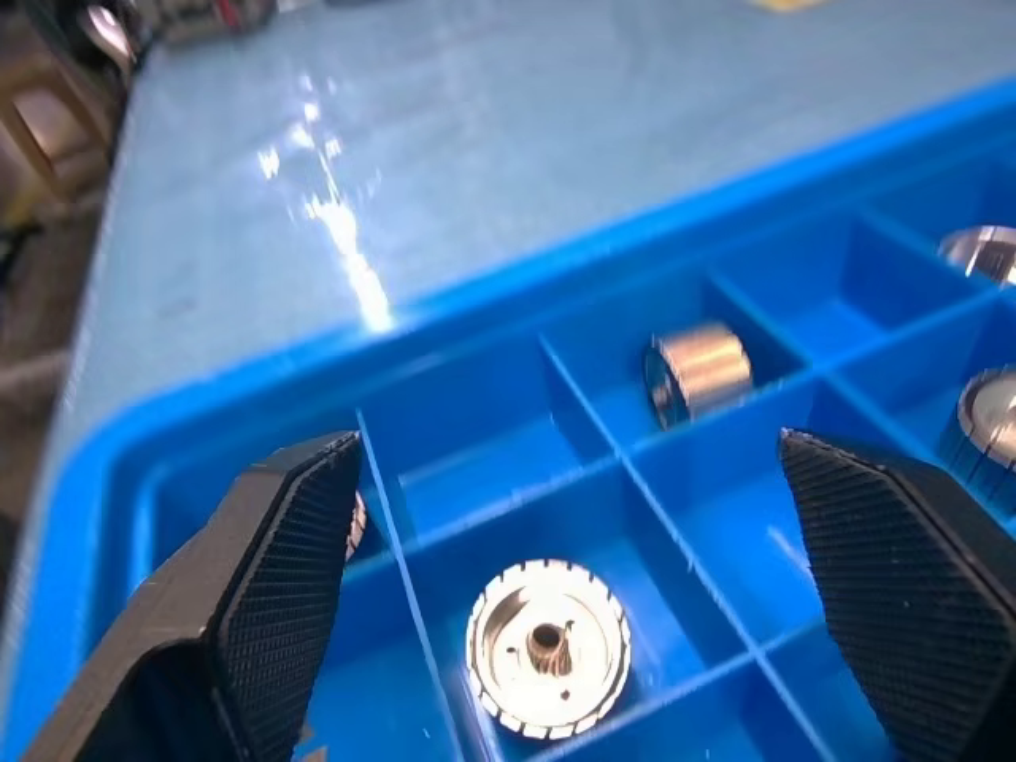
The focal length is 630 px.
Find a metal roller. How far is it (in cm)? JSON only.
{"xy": [696, 369], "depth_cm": 17.1}
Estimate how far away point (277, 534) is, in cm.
7.0
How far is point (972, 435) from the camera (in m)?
0.15
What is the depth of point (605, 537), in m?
0.17
